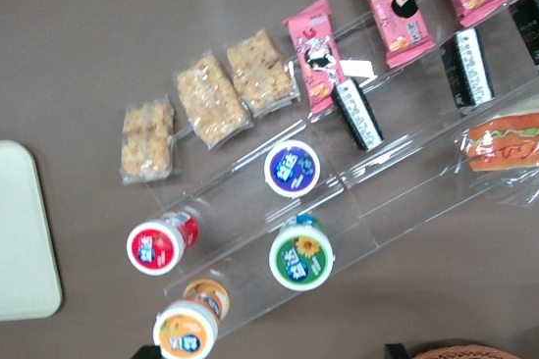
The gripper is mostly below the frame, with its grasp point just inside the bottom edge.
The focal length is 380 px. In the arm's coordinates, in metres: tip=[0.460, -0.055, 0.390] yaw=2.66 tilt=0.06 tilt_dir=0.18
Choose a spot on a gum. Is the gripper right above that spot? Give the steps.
Gum: pixel (300, 257)
Spot straight below the gripper: (299, 249)
Gap right in the picture: about 0.001 m
Gap up in the picture: about -0.007 m
Picture right, in the arm's axes = (cos(yaw), sin(yaw)) = (cos(2.66), sin(2.66)) = (-0.886, 0.463)
Picture up, in the arm's axes = (-sin(yaw), cos(yaw)) = (-0.463, -0.886)
Move = gap right * picture right + gap up * picture up = 0.001 * (-0.886, 0.463) + (-0.007) * (-0.463, -0.886) = (0.002, 0.007) m
New position = tip + move = (0.460, -0.055) + (0.002, 0.007) = (0.462, -0.048) m
Distance to move = sqrt(0.002^2 + 0.007^2) = 0.007 m
Lined up (within 0.02 m)? 0.007 < 0.02, so yes
